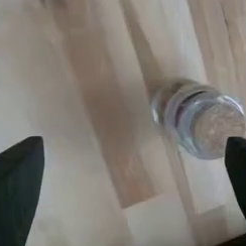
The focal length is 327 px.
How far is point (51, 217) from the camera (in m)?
0.232
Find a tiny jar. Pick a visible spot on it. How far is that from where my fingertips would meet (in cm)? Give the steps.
Where the fingertips would meet: pixel (138, 149), depth ~ 10.9 cm
Tiny jar: pixel (201, 119), depth ~ 18.7 cm
Forward = object depth - fingertip depth = 18.7 - 10.9 = 7.8 cm
Right of the fingertips ~ 4.4 cm
Down from the fingertips ~ -0.4 cm
Total distance = sqrt(forward**2 + right**2 + down**2) = sqrt(7.8**2 + 4.4**2 + (-0.4)**2) = 9.0 cm
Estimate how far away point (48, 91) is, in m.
0.214
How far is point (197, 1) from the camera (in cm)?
21.9
